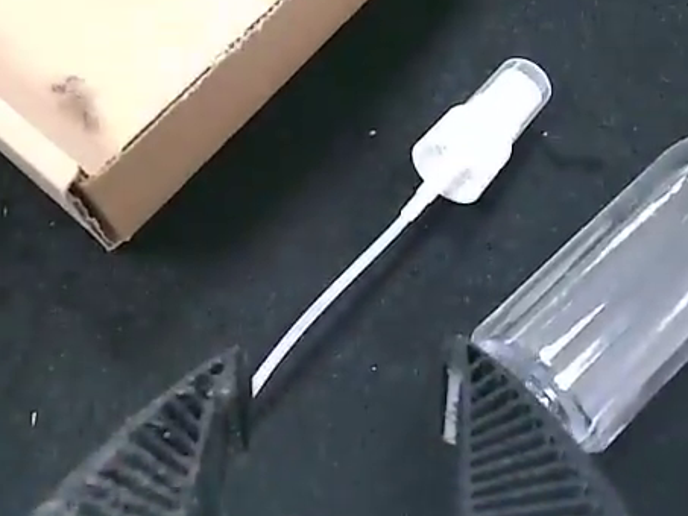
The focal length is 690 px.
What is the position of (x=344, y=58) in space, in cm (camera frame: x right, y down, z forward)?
(0.0, -6.1, 21.3)

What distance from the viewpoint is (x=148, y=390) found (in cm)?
18.4

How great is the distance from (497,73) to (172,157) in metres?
0.10

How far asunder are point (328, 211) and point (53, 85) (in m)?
0.09

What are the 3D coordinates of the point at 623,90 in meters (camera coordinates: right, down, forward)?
(0.085, -0.051, 0.217)

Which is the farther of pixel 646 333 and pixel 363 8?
pixel 363 8

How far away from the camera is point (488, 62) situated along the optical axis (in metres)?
0.22

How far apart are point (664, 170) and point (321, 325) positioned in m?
0.11

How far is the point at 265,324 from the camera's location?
0.19m

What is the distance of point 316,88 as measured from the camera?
210 mm

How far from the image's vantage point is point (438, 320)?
195 mm

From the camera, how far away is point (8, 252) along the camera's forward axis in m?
0.19

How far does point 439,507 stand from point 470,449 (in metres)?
0.09

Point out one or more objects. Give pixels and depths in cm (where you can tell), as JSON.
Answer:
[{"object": "uncapped clear bottle", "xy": [640, 290]}, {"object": "brown cardboard box", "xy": [245, 102], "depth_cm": 19.4}, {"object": "thin tube", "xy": [351, 273], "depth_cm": 19.6}]

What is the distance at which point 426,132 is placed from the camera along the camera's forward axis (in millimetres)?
210

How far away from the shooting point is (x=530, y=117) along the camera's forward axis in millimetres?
209

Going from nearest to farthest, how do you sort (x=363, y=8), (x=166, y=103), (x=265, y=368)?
(x=166, y=103), (x=265, y=368), (x=363, y=8)

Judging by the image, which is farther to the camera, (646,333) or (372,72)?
(372,72)
